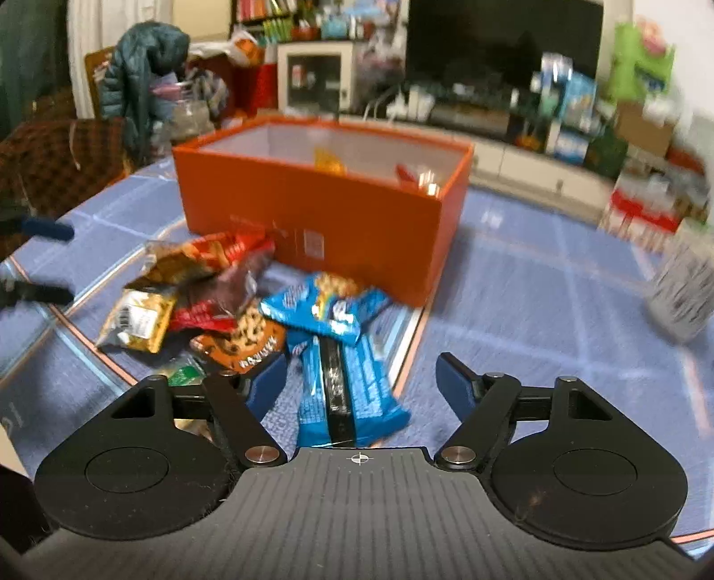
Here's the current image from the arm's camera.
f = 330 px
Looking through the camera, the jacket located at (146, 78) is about 985 mm away.
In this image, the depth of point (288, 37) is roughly 1495 mm.
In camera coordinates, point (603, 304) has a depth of 290 mm.
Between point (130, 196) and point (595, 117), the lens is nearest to point (130, 196).
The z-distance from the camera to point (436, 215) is 218 mm.
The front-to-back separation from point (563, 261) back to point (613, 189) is 735 mm.
